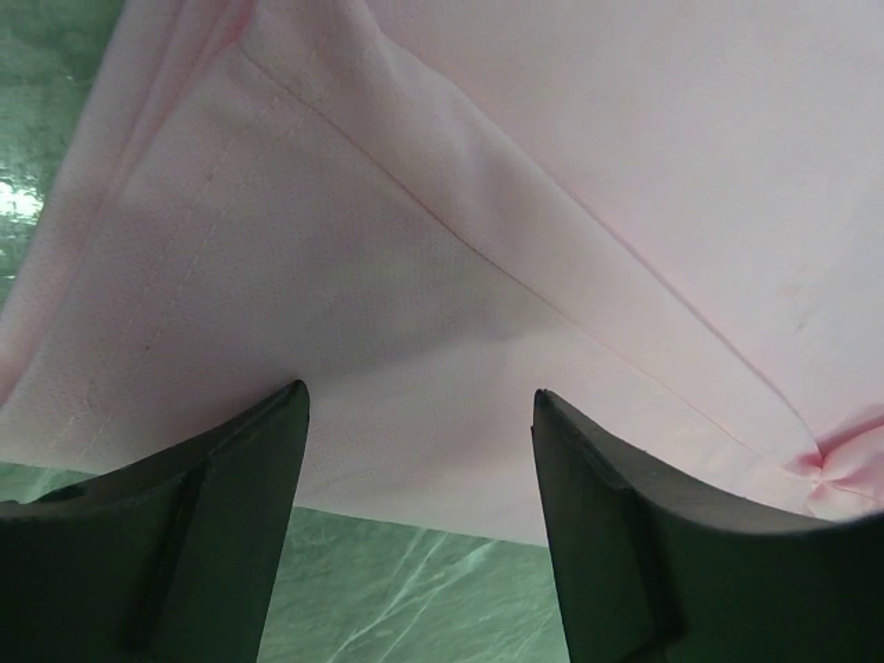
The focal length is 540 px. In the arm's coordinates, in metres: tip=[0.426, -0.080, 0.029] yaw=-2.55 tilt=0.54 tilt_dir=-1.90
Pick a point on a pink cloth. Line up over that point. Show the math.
Pink cloth: at (434, 210)
Where the gripper would land: (397, 367)
Offset right in the picture ~ 0.012 m
Offset up in the picture ~ 0.046 m
Picture right, in the arm's axes = (cos(yaw), sin(yaw)) = (cos(-2.55), sin(-2.55)) = (-0.830, -0.558)
Picture up, in the arm's axes = (-sin(yaw), cos(yaw)) = (0.558, -0.830)
Move = offset right * picture right + offset up * picture up = 0.012 * (-0.830, -0.558) + 0.046 * (0.558, -0.830) = (0.016, -0.045) m
Target = tip + move = (0.426, -0.080) + (0.016, -0.045) = (0.442, -0.125) m
Length of the move = sqrt(0.016**2 + (-0.045)**2) = 0.048 m
Lined up to begin with (within 0.02 m)? 0.048 >= 0.02, so no
